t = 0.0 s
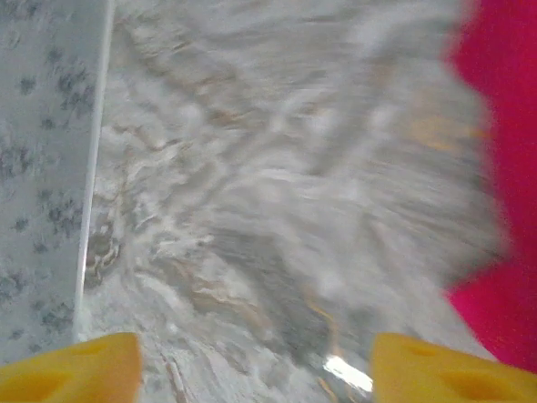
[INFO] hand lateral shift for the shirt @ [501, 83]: 0.082 m right
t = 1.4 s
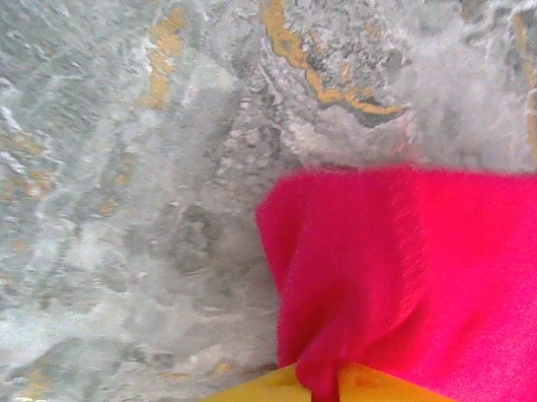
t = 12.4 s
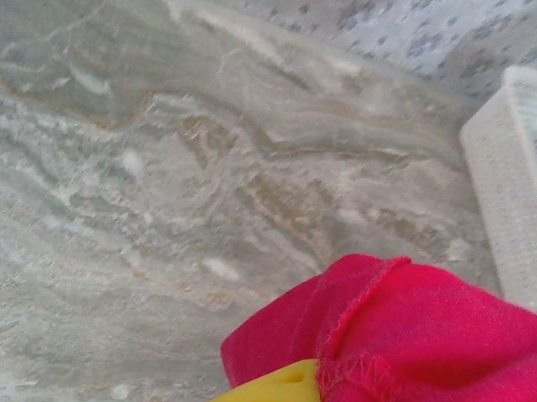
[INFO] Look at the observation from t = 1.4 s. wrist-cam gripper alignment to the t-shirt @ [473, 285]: 0.044 m right; 0.009 m up
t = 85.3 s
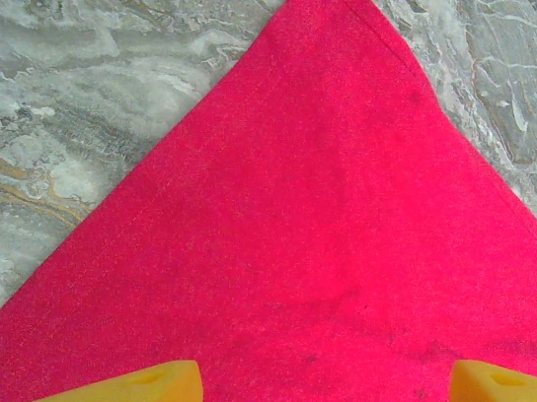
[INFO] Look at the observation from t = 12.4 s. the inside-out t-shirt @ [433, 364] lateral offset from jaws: 0.021 m right
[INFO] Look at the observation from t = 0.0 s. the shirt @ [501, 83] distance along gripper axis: 0.058 m
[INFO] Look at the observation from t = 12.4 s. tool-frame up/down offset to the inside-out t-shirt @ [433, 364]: 0.016 m up
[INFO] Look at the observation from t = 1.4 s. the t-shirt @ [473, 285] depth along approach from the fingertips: 0.029 m
